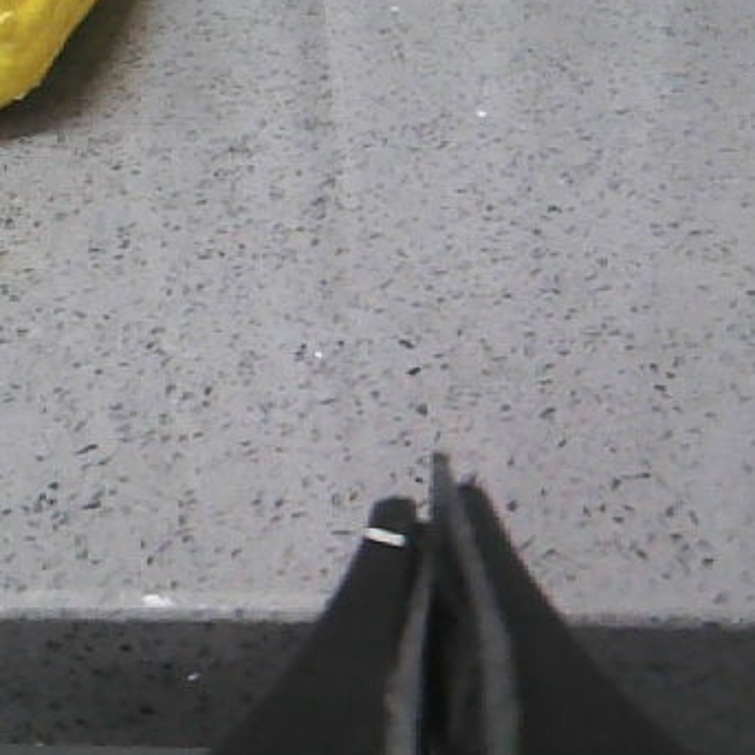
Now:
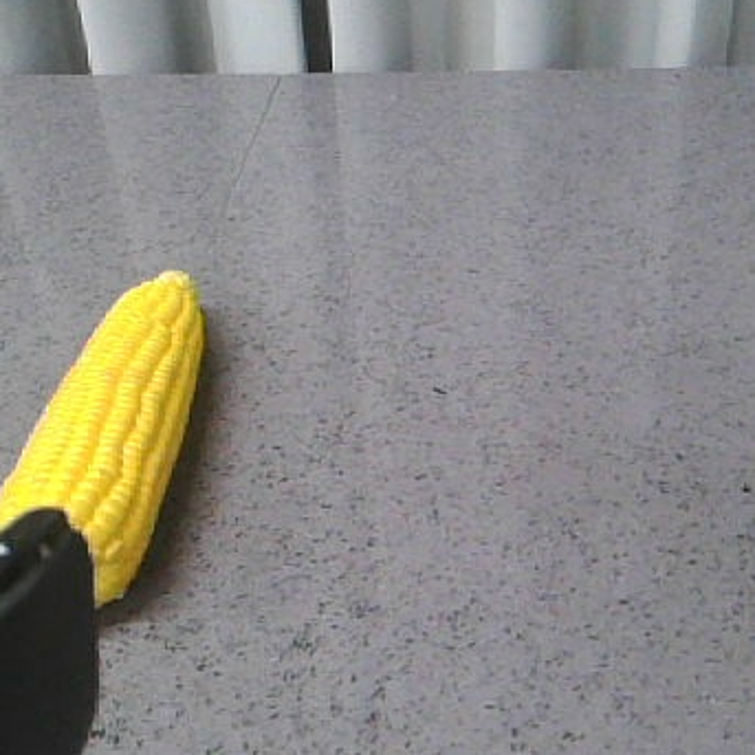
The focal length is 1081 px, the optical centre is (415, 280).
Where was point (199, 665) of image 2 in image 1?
[113, 166]
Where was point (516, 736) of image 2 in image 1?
[491, 211]
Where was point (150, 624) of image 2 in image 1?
[58, 137]
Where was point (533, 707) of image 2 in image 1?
[512, 190]
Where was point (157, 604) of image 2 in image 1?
[67, 123]
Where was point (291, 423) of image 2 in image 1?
out of view
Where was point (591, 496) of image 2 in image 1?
[584, 39]
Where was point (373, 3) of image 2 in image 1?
out of view
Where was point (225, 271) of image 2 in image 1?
out of view
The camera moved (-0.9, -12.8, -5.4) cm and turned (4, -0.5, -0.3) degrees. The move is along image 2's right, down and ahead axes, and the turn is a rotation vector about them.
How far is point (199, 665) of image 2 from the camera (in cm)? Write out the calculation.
Match in image 1: (113, 166)
Lens distortion: small
Without the rotation = (113, 166) rotated by (-4, 0.5, 0.3) degrees = (125, 241)
Parallax in y = 241 − 665 = -424 px
Pixels from centre = 241 − 280 = -39 px
Depth = (focal length × move down − pixels from centre × move ahead) ÷ parallax = (1081 × (-12.8) − (-39) × (-5.4)) ÷ (-424) = (-13836.8 − 210.6) ÷ (-424) = -14047.4 ÷ (-424) = 33.1 cm
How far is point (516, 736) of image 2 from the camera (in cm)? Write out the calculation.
Match in image 1: (491, 211)
Lens distortion: small
Without the rotation = (491, 211) rotated by (-4, 0.5, 0.3) degrees = (500, 287)
Parallax in y = 287 − 736 = -449 px
Pixels from centre = 287 − 280 = 7 px
Depth = (focal length × move down − pixels from centre × move ahead) ÷ parallax = (1081 × (-12.8) − 7 × (-5.4)) ÷ (-449) = (-13836.8 − (-37.8)) ÷ (-449) = -13799 ÷ (-449) = 30.7 cm
